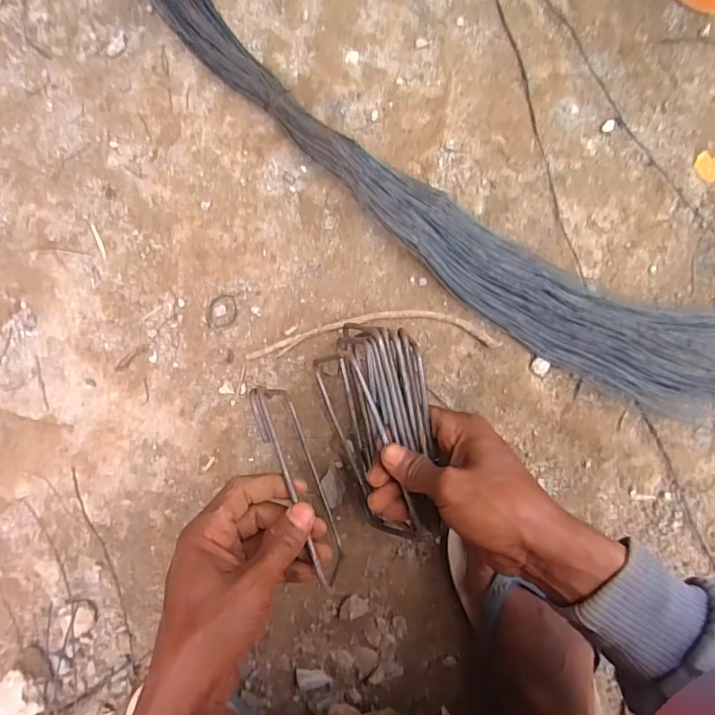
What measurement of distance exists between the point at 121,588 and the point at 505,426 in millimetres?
367

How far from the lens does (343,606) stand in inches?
18.04

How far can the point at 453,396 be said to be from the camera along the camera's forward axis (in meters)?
0.456

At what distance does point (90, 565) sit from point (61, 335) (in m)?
0.203

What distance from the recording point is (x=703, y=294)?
1.585 feet

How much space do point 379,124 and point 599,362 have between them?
285mm

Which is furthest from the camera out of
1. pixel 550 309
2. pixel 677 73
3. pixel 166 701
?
pixel 677 73

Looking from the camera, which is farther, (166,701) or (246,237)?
(246,237)

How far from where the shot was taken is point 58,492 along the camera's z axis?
43.7 cm

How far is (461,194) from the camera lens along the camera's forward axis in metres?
0.456

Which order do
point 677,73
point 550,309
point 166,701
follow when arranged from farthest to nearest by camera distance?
point 677,73 > point 550,309 > point 166,701

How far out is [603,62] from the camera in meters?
0.478

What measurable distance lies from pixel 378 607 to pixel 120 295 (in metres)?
0.365

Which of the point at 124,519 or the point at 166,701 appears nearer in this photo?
the point at 166,701

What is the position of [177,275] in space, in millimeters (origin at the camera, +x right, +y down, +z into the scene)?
(-161, -73, 458)

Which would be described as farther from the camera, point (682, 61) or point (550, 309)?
point (682, 61)

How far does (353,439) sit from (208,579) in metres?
0.188

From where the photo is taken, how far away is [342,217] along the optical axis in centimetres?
45.4

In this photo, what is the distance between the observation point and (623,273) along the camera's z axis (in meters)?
0.476

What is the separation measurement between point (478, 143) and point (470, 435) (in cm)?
27.4

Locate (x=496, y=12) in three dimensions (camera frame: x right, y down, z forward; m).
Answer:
(0.128, -0.316, 0.469)

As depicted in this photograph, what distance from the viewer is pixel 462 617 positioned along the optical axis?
0.465 metres

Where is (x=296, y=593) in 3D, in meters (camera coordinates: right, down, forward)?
(-0.056, 0.216, 0.468)
